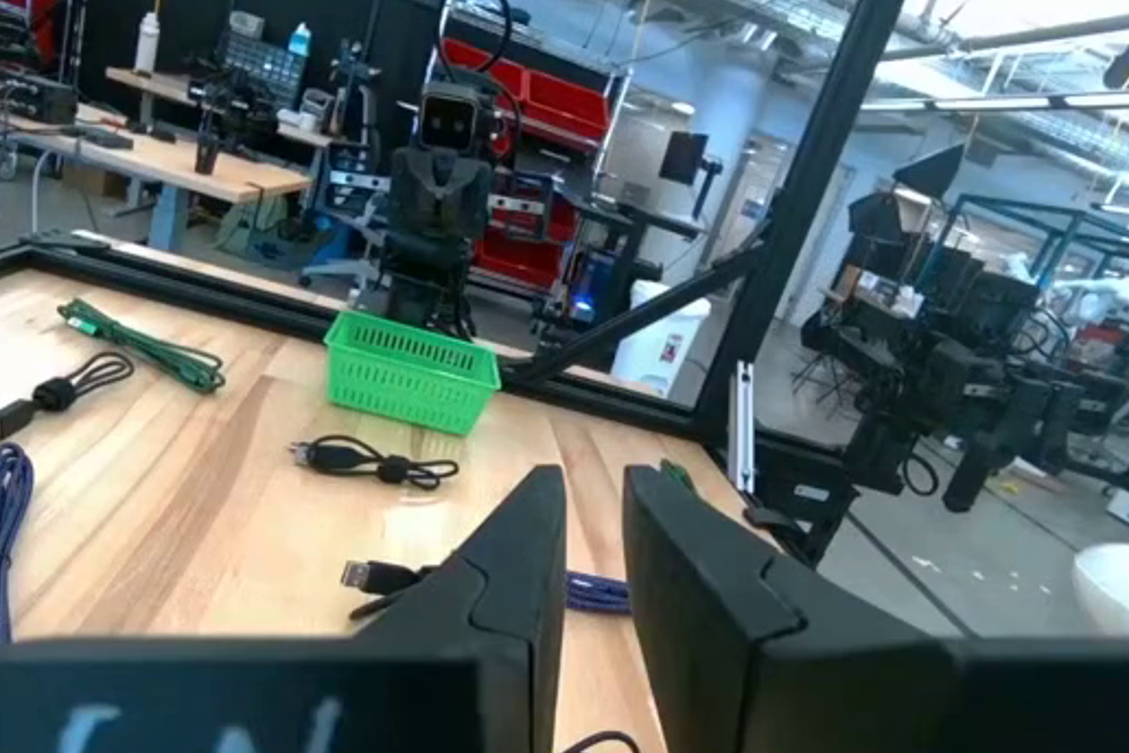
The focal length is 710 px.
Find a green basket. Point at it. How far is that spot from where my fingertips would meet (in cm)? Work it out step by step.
Where the fingertips would meet: at (598, 502), depth: about 11.0 cm
Green basket: at (412, 375), depth: about 58.2 cm
Forward = object depth - fingertip depth = 58.2 - 11.0 = 47.2 cm
Right of the fingertips: about -10.9 cm
Down from the fingertips: about -2.2 cm
Distance = sqrt(forward^2 + right^2 + down^2) = sqrt(47.2^2 + (-10.9)^2 + (-2.2)^2) = 48.5 cm
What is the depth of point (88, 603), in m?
0.321
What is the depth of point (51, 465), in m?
0.406
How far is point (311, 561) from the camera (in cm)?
39.9
